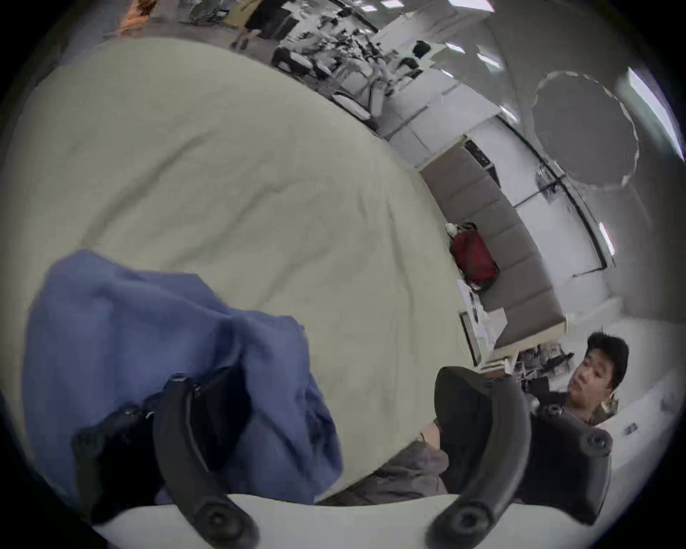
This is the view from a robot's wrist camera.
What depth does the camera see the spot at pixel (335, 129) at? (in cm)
About 50.7 cm from the camera.
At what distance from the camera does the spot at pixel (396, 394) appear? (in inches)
The camera is 8.8 in from the spot at pixel (396, 394).
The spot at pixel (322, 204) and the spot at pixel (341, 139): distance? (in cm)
Approximately 34.2 cm.
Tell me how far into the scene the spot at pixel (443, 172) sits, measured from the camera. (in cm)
Depth: 100.4 cm.
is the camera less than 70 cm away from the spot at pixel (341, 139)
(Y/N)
Y
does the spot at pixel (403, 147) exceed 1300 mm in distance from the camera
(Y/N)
Y
